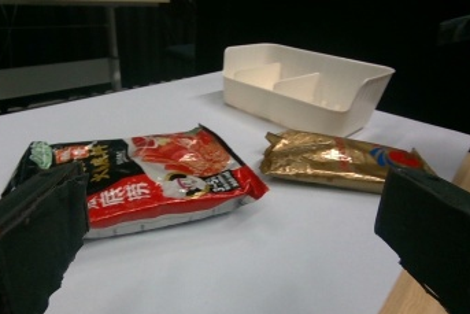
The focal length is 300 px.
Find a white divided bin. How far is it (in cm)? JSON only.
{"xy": [311, 91], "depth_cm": 51.3}
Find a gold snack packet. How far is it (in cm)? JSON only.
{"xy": [344, 162], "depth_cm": 31.9}
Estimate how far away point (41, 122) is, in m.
0.420
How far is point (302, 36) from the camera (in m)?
1.048
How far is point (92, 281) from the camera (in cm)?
20.6
